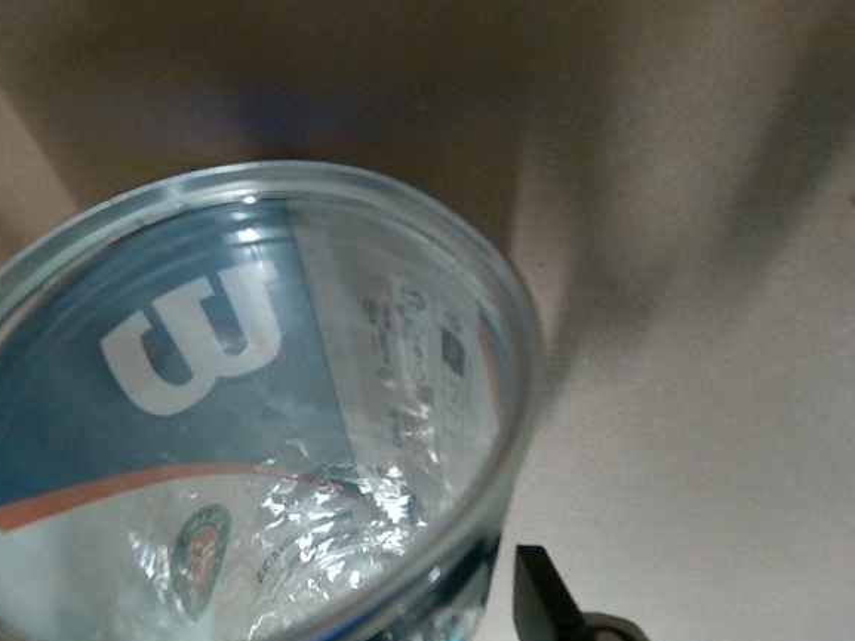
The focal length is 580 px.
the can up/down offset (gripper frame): up: 4.8 cm
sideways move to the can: left: 2.8 cm
